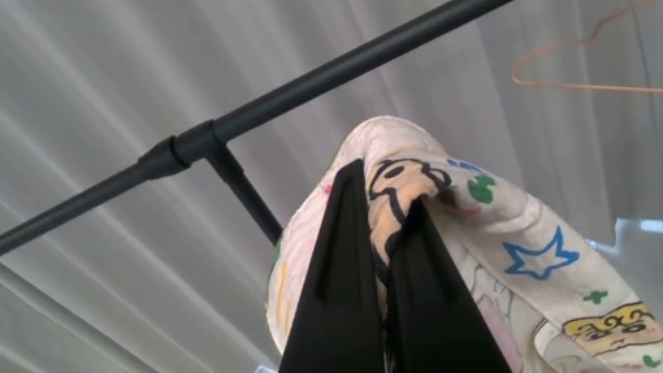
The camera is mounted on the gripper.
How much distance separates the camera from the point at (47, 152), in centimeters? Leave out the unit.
101.1
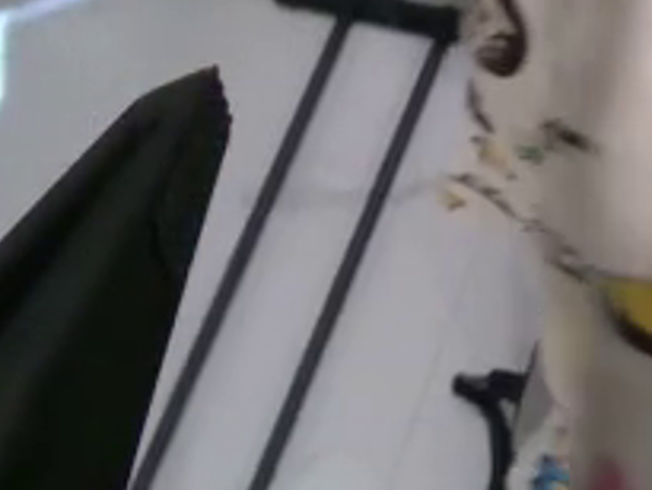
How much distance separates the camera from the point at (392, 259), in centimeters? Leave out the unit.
121.9
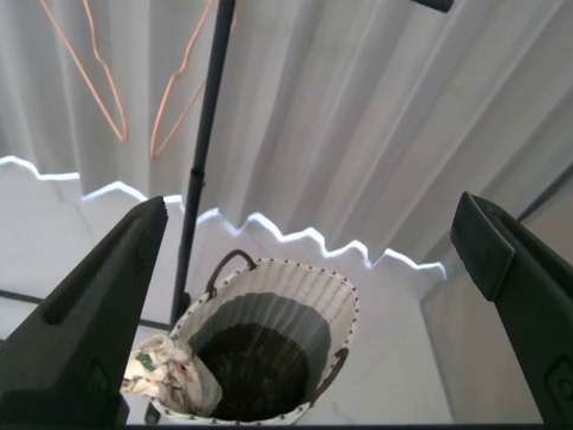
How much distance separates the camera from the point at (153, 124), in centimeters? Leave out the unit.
128.1
